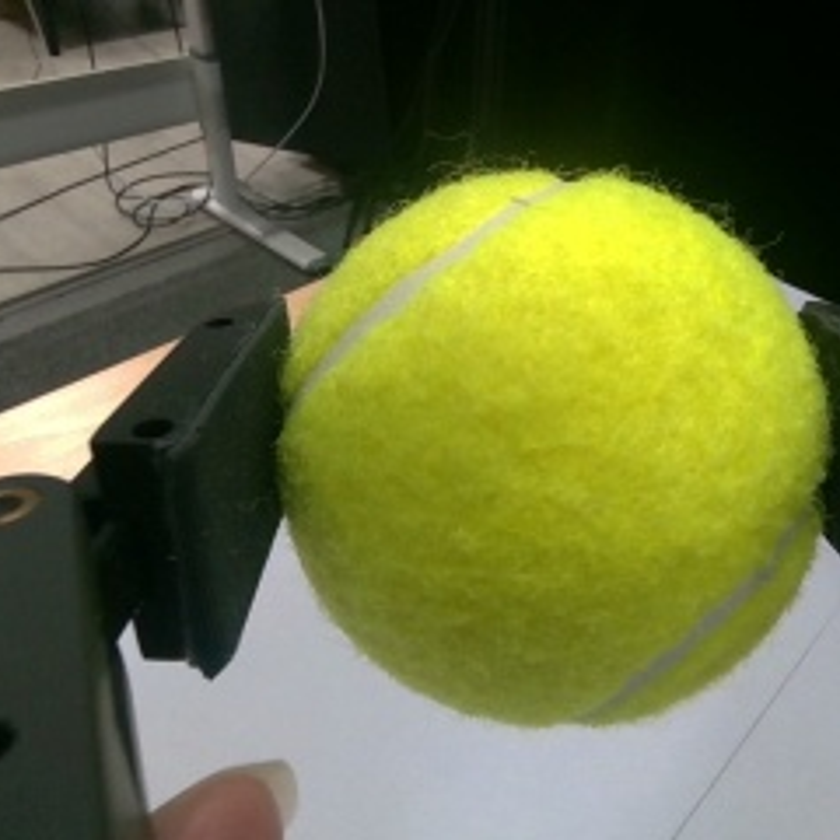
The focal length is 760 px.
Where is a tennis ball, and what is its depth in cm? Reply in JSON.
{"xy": [554, 439], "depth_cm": 8.0}
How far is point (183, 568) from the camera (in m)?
0.079
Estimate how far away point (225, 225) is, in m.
1.936
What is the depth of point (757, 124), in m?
1.162
